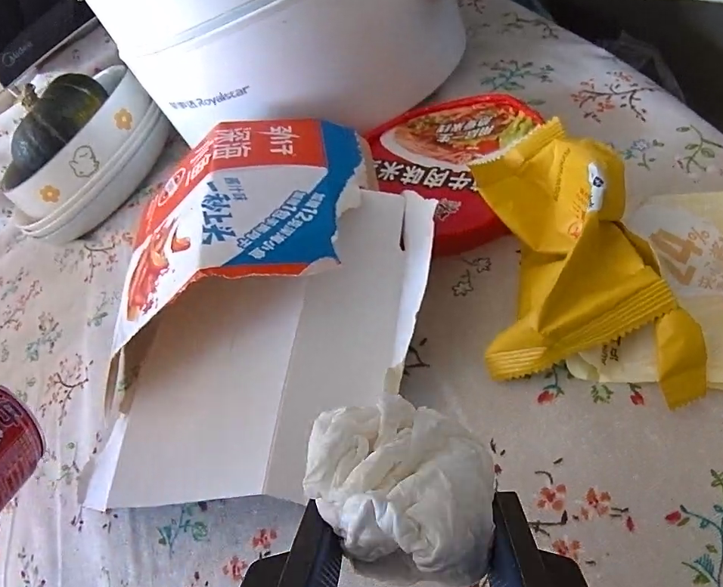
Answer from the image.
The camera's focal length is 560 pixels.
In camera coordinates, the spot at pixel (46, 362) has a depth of 36.0 cm.
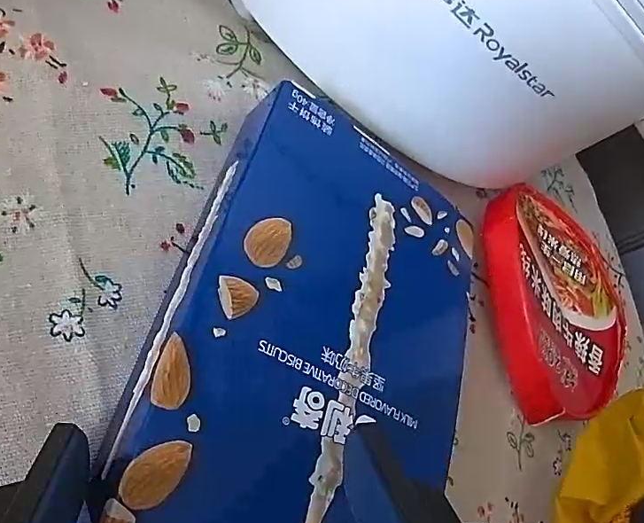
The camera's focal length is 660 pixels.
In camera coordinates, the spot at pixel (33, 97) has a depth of 14.2 cm.
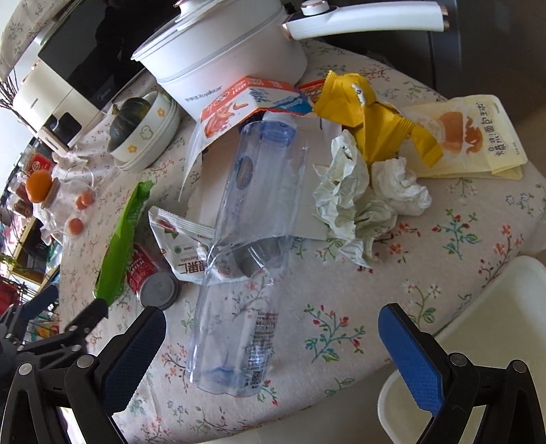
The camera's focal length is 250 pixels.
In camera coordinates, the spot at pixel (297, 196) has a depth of 21.2 cm.
